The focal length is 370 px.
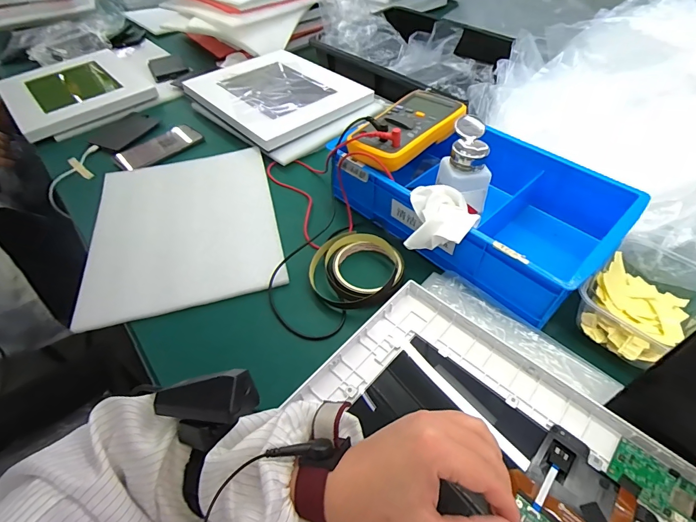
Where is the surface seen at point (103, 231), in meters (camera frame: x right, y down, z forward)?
(-0.338, -0.041, 0.514)

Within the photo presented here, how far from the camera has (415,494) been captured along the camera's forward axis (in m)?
0.192

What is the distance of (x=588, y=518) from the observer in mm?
284

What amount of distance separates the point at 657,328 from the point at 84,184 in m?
0.788

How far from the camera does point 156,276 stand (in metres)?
0.465

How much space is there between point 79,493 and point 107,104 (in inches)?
28.35

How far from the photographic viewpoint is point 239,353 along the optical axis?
1.370 ft

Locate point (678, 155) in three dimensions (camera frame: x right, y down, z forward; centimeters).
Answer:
(44.4, -14.2, 49.9)

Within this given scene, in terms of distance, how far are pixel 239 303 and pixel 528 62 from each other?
2.092ft

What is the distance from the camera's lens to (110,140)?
0.675 meters

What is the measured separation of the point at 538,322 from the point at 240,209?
0.419 metres

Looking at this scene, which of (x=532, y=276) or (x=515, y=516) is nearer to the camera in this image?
(x=515, y=516)

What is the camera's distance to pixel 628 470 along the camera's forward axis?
306 mm

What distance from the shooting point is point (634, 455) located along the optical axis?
0.313 meters

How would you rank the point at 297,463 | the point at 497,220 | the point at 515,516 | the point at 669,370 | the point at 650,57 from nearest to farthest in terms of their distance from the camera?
the point at 515,516 → the point at 297,463 → the point at 669,370 → the point at 497,220 → the point at 650,57

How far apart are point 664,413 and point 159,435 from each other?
0.391m

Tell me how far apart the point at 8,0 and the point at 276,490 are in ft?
4.876

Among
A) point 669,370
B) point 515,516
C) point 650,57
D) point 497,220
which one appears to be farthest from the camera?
point 650,57

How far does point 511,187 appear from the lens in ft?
1.701

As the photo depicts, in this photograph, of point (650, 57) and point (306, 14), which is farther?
point (306, 14)

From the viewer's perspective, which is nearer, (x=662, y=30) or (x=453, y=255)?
(x=453, y=255)

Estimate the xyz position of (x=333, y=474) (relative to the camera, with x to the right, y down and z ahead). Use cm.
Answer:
(-0.9, 12.5, 21.7)

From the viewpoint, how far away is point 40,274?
0.792m
